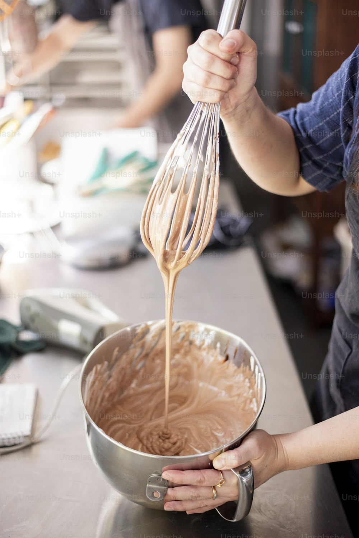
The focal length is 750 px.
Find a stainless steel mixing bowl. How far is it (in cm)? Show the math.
Pixel: (150, 466)
Opposite edges: (140, 503), (207, 325)
Apparent size = √((207 − 140)² + (503 − 325)²) = 190 px
True size ≈ 22.2 cm
Distance = focal length × true size / apparent size = 750 × 22.2 / 190 = 87.6 cm
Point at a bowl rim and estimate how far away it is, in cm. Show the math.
Pixel: (186, 456)
Opposite edges: (78, 388), (265, 395)
Apparent size = √((265 − 78)² + (395 − 388)²) = 187 px
True size ≈ 21.8 cm
Distance = focal length × true size / apparent size = 750 × 21.8 / 187 = 87.4 cm
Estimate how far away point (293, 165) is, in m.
1.121
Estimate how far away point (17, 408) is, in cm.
108.5
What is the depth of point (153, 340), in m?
1.083
